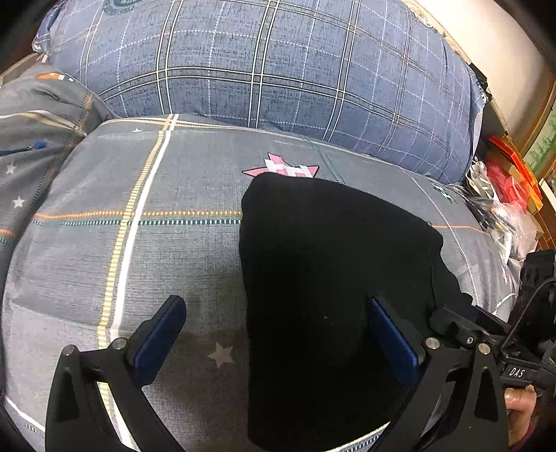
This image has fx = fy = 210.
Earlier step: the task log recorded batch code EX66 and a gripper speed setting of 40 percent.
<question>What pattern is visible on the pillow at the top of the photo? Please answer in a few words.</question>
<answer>A plaid check pattern</answer>
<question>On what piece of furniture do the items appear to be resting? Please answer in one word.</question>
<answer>Bed</answer>
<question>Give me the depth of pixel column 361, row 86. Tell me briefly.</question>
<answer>That's 322mm.</answer>
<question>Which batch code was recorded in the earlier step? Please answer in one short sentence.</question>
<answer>The recorded batch code was EX66.</answer>
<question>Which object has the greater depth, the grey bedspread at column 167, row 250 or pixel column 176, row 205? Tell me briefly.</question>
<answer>Pixel column 176, row 205 is further away.</answer>
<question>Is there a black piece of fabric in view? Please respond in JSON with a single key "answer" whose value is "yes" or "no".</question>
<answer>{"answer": "yes"}</answer>
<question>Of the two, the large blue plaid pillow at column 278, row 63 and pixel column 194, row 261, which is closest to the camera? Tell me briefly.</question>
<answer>Pixel column 194, row 261.</answer>
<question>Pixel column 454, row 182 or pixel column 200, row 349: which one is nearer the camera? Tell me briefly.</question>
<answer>Pretty sure it's pixel column 200, row 349.</answer>
